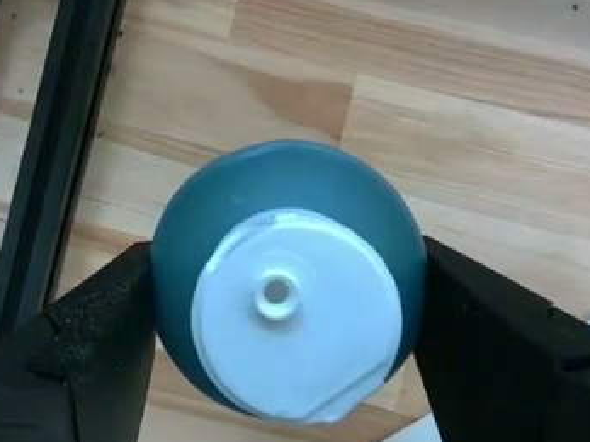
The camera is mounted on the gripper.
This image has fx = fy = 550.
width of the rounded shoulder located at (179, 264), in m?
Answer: 0.043 metres
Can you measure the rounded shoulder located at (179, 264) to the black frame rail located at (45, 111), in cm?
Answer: 15.0 centimetres
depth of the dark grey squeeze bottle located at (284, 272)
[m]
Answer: 0.078 metres
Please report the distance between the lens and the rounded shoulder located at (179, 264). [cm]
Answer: 8.8 centimetres
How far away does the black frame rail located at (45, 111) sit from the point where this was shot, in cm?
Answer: 21.8 centimetres
